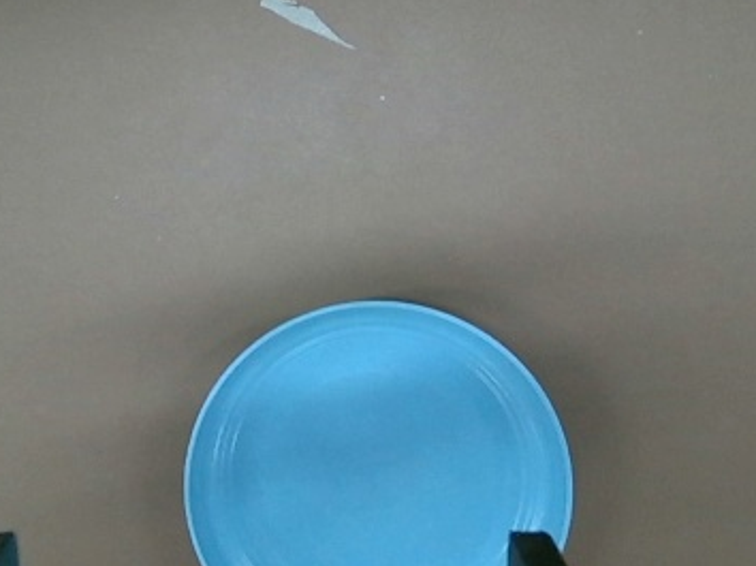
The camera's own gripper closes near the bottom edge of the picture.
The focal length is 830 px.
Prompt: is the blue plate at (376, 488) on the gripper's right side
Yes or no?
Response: Yes

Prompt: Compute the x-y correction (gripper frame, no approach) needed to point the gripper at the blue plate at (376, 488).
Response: 1.6 inches right, 3.7 inches down

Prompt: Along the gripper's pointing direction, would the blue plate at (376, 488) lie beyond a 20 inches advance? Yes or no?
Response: No

